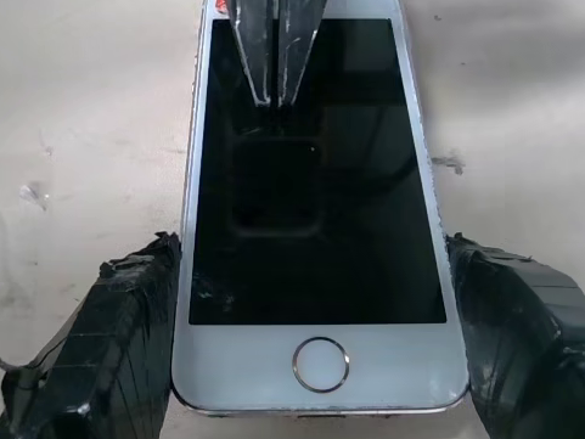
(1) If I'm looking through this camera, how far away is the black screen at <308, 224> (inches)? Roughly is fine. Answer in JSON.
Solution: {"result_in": 4}
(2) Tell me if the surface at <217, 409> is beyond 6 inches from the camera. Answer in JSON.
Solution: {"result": false}
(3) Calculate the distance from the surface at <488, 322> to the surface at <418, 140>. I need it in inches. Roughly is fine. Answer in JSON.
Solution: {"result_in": 2}
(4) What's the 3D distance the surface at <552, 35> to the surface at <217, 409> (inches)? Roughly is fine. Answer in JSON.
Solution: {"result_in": 6}
